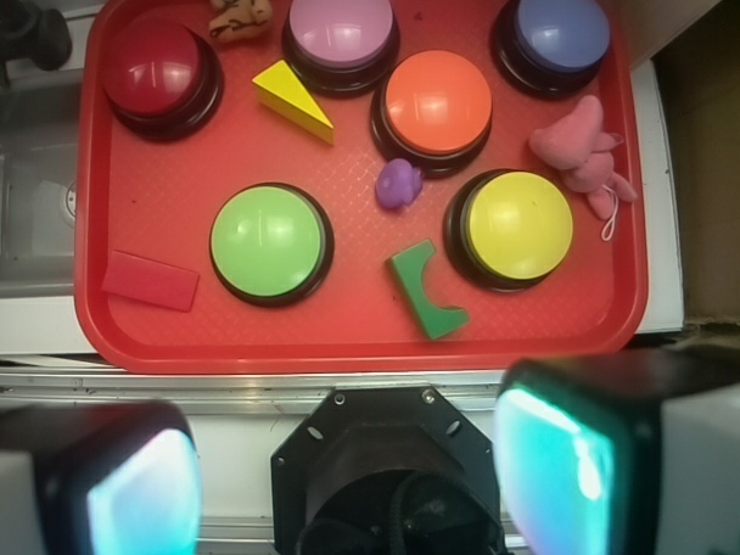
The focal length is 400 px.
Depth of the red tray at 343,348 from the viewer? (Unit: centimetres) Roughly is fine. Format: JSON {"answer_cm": 28}
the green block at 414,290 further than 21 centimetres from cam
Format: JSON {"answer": true}
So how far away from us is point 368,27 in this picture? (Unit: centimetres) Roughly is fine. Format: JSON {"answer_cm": 26}
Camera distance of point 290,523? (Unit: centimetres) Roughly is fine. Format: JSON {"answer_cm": 27}
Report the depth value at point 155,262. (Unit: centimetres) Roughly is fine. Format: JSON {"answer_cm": 27}
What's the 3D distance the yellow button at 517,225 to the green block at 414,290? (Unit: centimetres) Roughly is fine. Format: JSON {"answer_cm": 8}
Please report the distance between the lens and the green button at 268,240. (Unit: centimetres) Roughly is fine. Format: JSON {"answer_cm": 25}
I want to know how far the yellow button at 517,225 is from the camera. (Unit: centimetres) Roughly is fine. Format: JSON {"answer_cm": 26}
